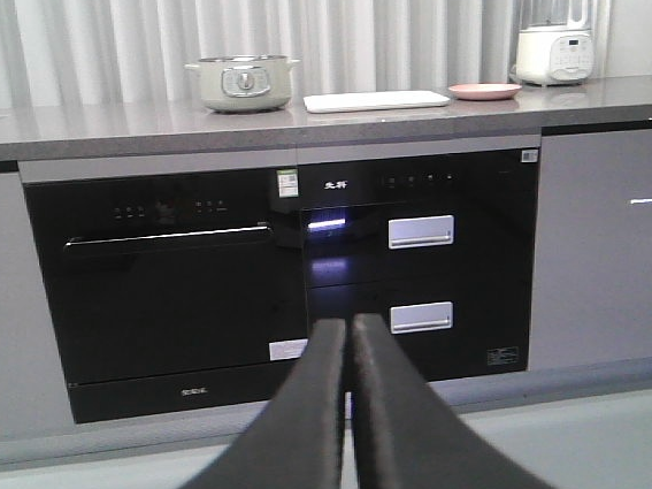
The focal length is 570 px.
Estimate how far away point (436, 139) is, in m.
1.314
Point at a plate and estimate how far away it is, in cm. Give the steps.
Position in the image: (484, 91)
Endpoints: (451, 91), (518, 91)
Span in pixels = 518 - 451 = 67 px
Real span ≈ 17.6 cm
Depth = focal length * real span / span in pixels = 570 * 17.6 / 67 = 149.7 cm
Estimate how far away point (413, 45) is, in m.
1.870
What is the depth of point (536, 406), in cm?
156.9
